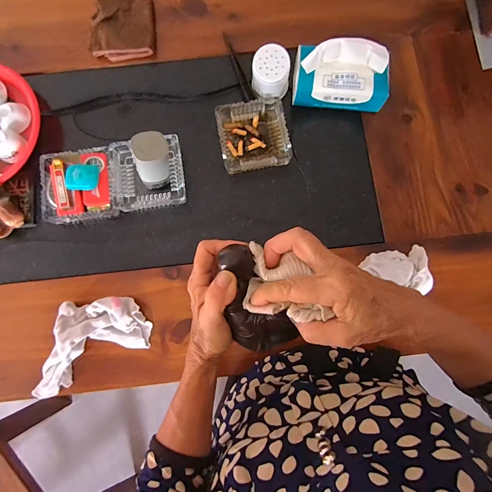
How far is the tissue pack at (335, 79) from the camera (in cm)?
53.9
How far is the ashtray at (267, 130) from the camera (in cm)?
57.3
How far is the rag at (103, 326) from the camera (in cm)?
50.5
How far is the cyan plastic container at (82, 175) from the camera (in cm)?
52.0
